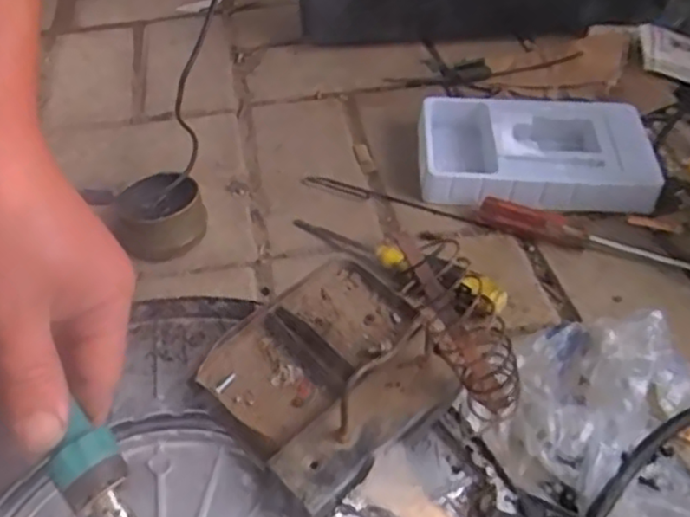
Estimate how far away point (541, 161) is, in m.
0.550
